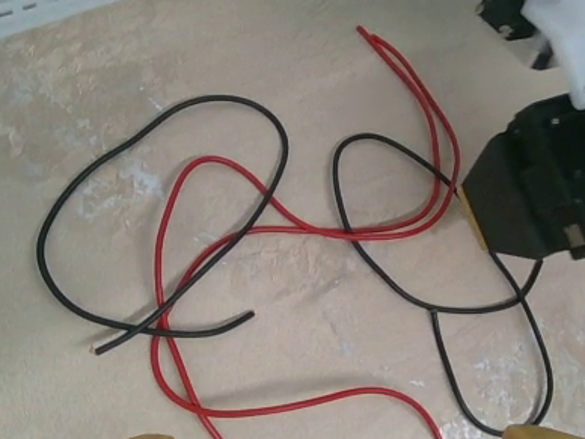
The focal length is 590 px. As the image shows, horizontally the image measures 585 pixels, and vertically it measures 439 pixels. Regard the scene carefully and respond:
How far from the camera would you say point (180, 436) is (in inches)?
10.52

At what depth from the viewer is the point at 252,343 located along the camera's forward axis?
0.290 meters

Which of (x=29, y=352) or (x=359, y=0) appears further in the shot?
(x=359, y=0)

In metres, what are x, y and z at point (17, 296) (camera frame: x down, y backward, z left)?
(0.034, -0.268, 0.122)

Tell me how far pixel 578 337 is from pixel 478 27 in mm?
216

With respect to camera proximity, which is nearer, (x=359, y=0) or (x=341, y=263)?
(x=341, y=263)

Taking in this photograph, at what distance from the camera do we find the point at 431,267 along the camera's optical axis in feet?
1.086

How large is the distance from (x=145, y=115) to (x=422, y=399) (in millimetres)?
208

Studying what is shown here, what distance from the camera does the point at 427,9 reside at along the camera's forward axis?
392 mm

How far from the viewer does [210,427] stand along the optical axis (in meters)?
0.270

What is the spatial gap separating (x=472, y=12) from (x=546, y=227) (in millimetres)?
209

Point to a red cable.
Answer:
(306, 403)

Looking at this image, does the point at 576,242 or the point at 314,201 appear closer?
the point at 576,242

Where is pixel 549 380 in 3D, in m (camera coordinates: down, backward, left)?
(0.093, -0.327, -0.149)

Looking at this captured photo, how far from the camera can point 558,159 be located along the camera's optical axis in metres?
0.232

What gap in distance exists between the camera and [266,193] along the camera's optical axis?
314mm

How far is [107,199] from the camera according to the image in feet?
0.960

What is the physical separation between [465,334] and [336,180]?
0.113 metres
